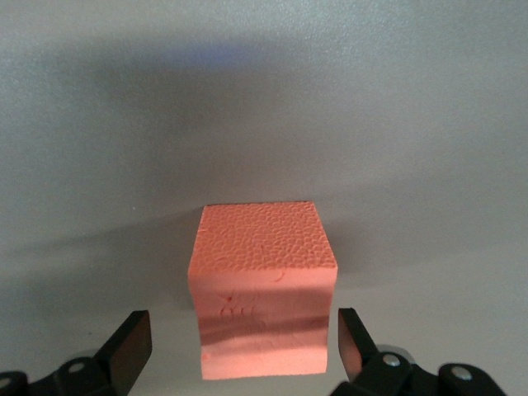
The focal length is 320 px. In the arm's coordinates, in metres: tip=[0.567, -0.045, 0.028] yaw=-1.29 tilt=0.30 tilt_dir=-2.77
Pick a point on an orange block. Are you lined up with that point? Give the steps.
Orange block: pixel (263, 284)
Spot straight below the gripper: (245, 315)
Offset right in the picture: about 0.008 m
Offset up in the picture: about 0.040 m
Picture right, in the arm's axes = (cos(yaw), sin(yaw)) = (cos(-1.29), sin(-1.29)) = (0.277, -0.961)
Picture up, in the arm's axes = (-sin(yaw), cos(yaw)) = (0.961, 0.277)
Move = offset right * picture right + offset up * picture up = 0.008 * (0.277, -0.961) + 0.040 * (0.961, 0.277) = (0.041, 0.003) m
Goal = tip + move = (0.567, -0.045) + (0.041, 0.003) = (0.608, -0.042) m
Length of the move = sqrt(0.041^2 + 0.003^2) = 0.041 m
Lined up (within 0.02 m)? 0.041 >= 0.02, so no
